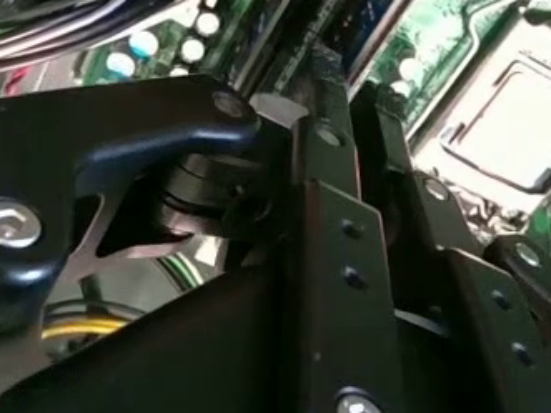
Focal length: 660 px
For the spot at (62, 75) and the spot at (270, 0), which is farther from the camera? spot at (62, 75)
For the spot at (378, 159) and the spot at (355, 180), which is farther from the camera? spot at (378, 159)
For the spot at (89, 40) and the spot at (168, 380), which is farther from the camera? spot at (89, 40)
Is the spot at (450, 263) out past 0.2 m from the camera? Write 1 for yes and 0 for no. 0
